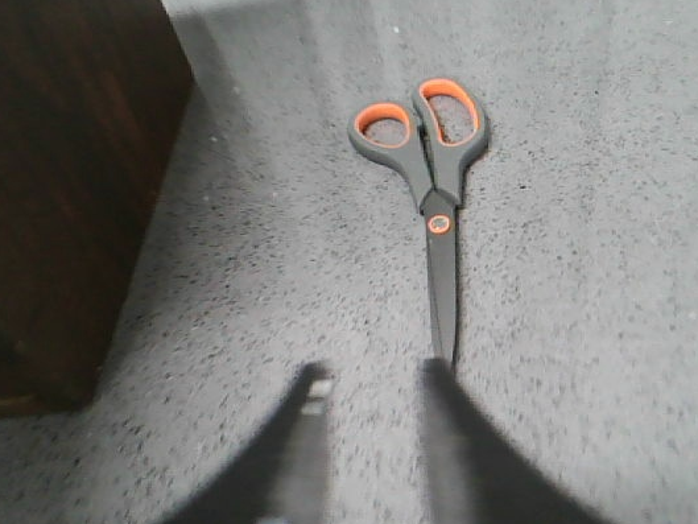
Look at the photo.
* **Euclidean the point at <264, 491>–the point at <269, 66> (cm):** 42.1
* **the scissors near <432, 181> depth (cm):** 34.1
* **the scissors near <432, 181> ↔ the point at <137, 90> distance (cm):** 17.7
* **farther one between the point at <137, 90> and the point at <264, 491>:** point at <137, 90>
